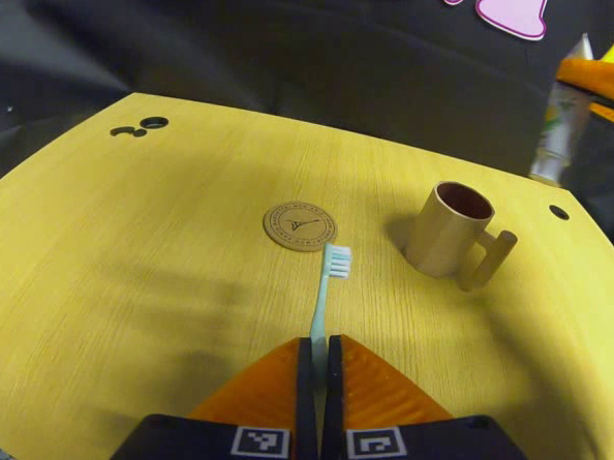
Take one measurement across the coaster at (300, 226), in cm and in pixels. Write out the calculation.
Physical span ≈ 9.4 cm
Edge pixels: (262, 223), (336, 229)
Apparent span = √((336 − 262)² + (229 − 223)²) = 74 px
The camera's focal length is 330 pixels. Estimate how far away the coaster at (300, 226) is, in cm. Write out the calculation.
Distance = focal length × physical span / apparent span = 330 × 9.4 / 74 = 41.9 cm
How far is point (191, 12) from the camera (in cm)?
47.7
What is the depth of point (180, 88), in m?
0.614
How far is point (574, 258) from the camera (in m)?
0.494
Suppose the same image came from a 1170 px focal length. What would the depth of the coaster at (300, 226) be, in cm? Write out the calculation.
Distance = focal length × physical span / apparent span = 1170 × 9.4 / 74 = 148.6 cm
